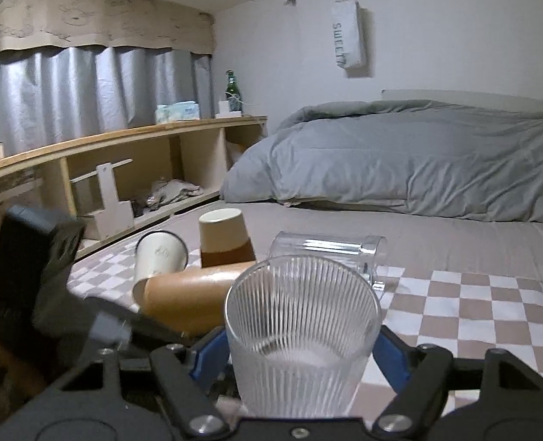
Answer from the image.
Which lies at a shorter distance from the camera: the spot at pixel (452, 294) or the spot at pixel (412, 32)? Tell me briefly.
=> The spot at pixel (452, 294) is the nearer one.
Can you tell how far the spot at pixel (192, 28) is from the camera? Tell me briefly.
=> That's 1.380 m.
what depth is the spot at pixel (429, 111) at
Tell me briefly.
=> The camera is 1.059 m from the spot at pixel (429, 111).
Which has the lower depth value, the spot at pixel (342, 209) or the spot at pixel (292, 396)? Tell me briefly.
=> That would be the spot at pixel (292, 396).
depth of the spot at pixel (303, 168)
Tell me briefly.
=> Maybe 1.042 m.
